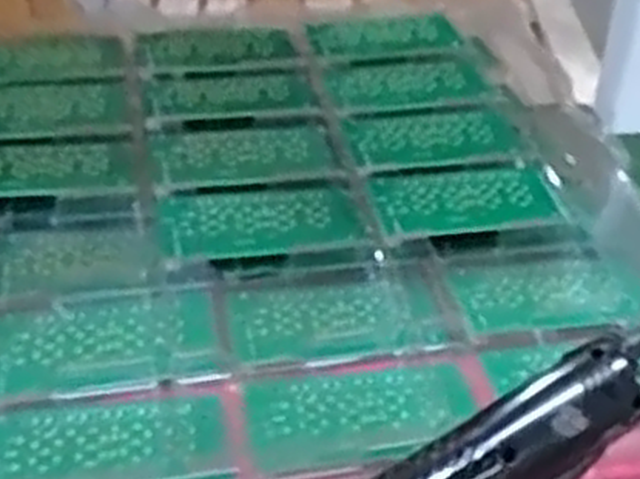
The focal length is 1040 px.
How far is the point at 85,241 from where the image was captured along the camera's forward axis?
0.58 m

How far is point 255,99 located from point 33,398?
0.885 feet

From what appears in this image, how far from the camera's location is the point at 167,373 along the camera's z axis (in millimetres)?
492

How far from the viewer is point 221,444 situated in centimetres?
46.0

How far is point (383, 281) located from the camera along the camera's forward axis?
0.55m

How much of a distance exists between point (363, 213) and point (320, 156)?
70 mm

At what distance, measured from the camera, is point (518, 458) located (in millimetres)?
377

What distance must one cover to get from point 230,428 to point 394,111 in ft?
0.91

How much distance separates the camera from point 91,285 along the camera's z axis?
55.3 cm

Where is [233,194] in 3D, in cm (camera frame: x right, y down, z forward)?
(-4.6, -2.3, 59.7)

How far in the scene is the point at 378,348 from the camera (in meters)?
0.51

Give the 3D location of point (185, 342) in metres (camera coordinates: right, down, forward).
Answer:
(-0.064, 0.051, 0.512)

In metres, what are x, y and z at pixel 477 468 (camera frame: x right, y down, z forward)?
(0.059, 0.086, 0.376)

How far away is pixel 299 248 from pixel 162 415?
0.414 ft

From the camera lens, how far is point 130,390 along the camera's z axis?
48.9 cm

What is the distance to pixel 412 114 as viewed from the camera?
2.194 ft
